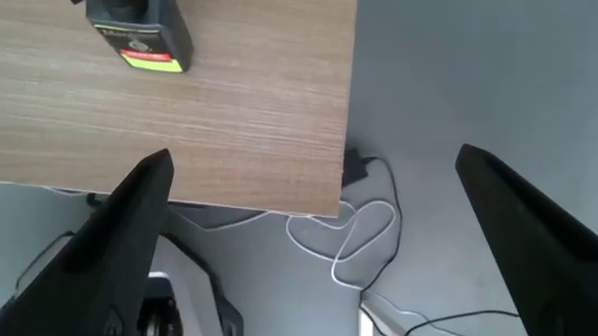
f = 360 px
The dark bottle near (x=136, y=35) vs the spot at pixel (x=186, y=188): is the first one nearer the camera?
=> Yep
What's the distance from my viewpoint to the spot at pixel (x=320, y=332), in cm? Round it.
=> 111 cm
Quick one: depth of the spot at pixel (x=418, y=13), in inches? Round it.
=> 50 in
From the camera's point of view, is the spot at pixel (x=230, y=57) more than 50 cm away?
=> Nope
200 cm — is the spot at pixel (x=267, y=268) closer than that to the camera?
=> Yep
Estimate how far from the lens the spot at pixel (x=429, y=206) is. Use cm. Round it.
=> 120 cm
